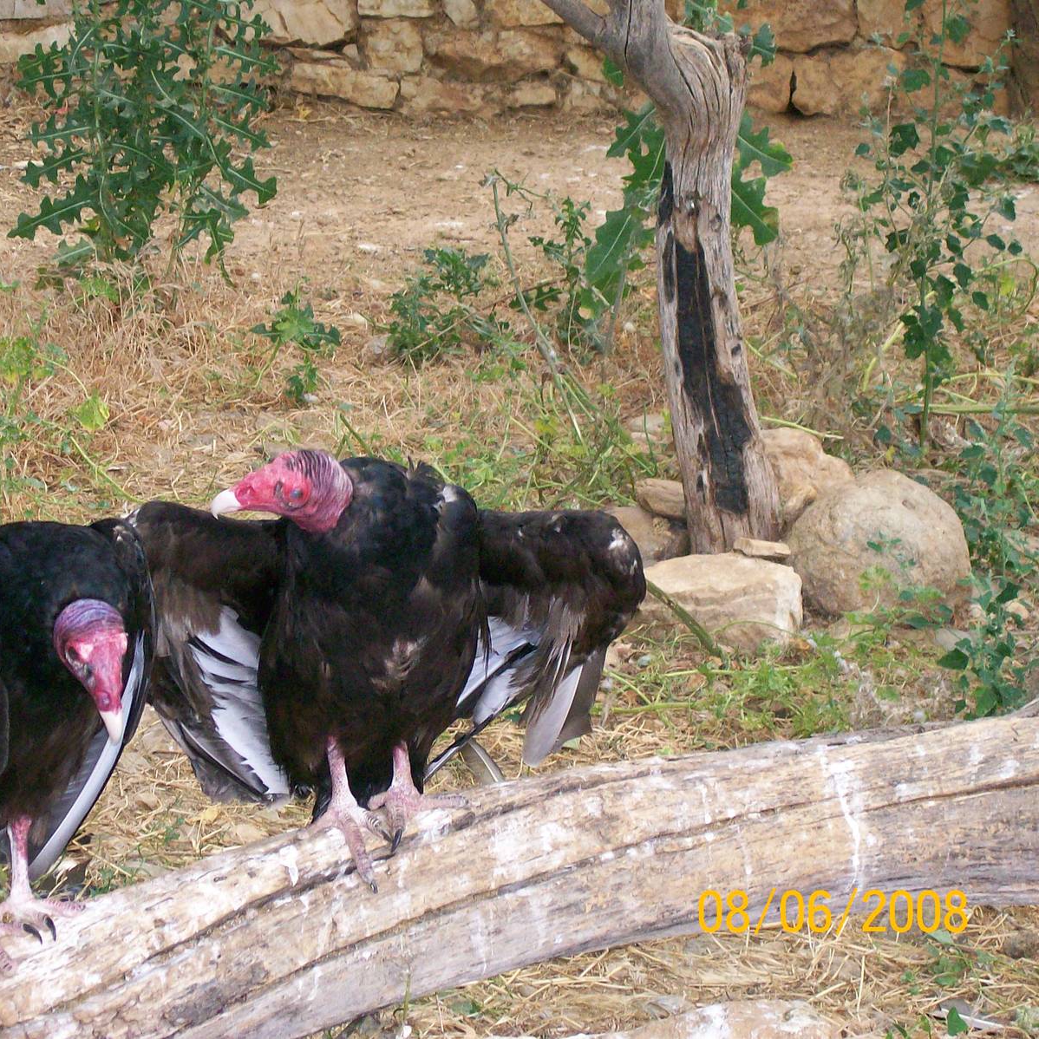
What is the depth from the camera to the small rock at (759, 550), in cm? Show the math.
Opposite edges: (732, 546), (792, 553)
Physical size parallel to the image plane ≈ 8.0 cm
Apparent size = √((792 − 732)² + (553 − 546)²) = 60 px
Focal length ≈ 3490 px
Distance = focal length × physical size / apparent size = 3490 × 8.0 / 60 = 465.3 cm
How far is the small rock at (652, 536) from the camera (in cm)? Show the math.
Opposite edges: (605, 509), (688, 554)
Physical size parallel to the image plane ≈ 13.1 cm
Apparent size = √((688 − 605)² + (554 − 509)²) = 94 px
Distance = focal length × physical size / apparent size = 3490 × 13.1 / 94 = 486.4 cm
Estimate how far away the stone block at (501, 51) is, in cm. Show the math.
Opposite edges: (427, 56), (561, 54)
Physical size parallel to the image plane ≈ 31.7 cm
Apparent size = √((561 − 427)² + (56 − 54)²) = 134 px
Distance = focal length × physical size / apparent size = 3490 × 31.7 / 134 = 825.6 cm
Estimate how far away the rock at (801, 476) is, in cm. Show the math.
Opposite edges: (768, 428), (792, 524)
Physical size parallel to the image plane ≈ 14.1 cm
Apparent size = √((792 − 768)² + (524 − 428)²) = 99 px
Distance = focal length × physical size / apparent size = 3490 × 14.1 / 99 = 497.1 cm
